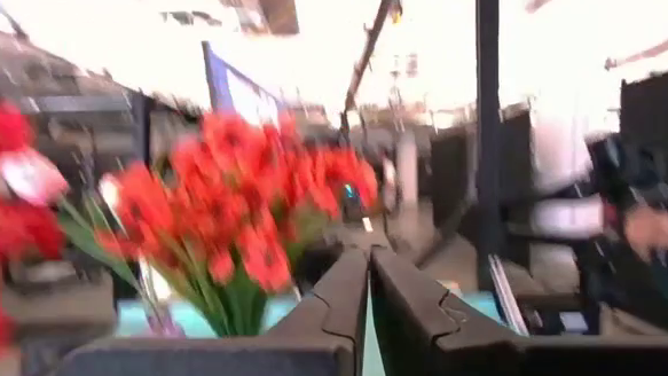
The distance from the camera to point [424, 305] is 0.07 m.
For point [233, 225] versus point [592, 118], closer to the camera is point [233, 225].
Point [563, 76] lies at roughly 3.54 m from the camera.
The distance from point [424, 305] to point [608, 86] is 4.37 m.
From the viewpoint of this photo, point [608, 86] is 3.47 m away.
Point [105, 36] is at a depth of 3.41 m.
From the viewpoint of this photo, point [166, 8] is 3.47 m away.
